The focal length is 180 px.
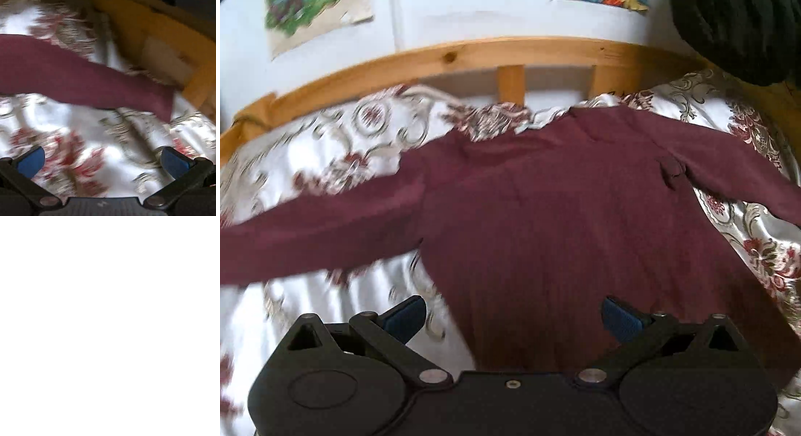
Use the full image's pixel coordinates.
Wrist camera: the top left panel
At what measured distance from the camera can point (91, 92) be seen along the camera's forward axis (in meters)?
0.31

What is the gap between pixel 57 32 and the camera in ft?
1.11

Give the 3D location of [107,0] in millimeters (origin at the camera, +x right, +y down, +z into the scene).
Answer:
(0, -270, 405)

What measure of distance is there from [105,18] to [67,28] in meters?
0.11

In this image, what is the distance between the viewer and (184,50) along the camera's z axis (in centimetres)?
32.7

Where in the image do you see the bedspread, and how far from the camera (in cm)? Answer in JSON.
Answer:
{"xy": [91, 130], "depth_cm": 25.7}

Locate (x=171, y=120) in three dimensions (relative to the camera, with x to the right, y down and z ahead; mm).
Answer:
(105, 21, 290)

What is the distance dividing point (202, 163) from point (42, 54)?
303mm

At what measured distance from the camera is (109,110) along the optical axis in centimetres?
30.9

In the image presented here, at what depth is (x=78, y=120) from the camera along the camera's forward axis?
26.7 centimetres

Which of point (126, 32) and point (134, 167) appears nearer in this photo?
point (134, 167)

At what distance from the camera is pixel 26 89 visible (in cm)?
28.3

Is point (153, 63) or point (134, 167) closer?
point (134, 167)

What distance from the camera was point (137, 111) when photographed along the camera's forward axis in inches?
11.25

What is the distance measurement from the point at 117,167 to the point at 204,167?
6.07 inches

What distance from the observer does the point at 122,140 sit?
0.821 feet

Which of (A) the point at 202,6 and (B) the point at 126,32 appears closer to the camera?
(A) the point at 202,6

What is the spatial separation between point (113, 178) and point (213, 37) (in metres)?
0.28
